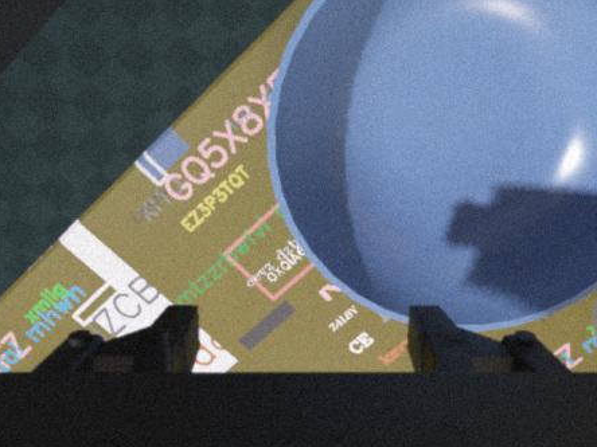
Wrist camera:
How much further from the camera does pixel [171, 27] appear to be than pixel [433, 55]? Answer in cm. 82.4
How much further from the camera does pixel [160, 66] appear to be than the bowl at pixel [484, 116]? Answer in cm. 83.9
closer one? pixel [334, 338] / pixel [460, 3] pixel [460, 3]
Please determine how far apart the bowl at pixel [484, 116] and pixel [449, 305] are. Answer in cm. 8.5
distance camera pixel [449, 305]
Answer in cm. 26.6
